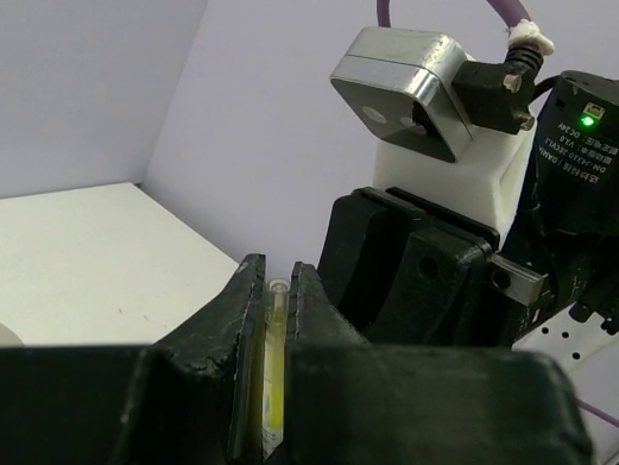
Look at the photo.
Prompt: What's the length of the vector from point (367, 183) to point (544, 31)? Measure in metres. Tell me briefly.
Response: Estimated: 0.343 m.

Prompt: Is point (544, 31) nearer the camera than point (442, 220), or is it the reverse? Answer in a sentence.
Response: Point (442, 220) is closer to the camera.

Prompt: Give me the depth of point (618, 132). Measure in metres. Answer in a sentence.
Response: Point (618, 132) sits about 0.175 m away.

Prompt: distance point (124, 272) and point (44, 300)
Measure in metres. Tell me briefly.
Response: About 0.137 m, straight-line.

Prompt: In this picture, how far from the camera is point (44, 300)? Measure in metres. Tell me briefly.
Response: Somewhere near 0.600 m.

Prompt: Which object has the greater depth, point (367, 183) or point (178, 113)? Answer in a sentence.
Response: I'd go with point (178, 113).

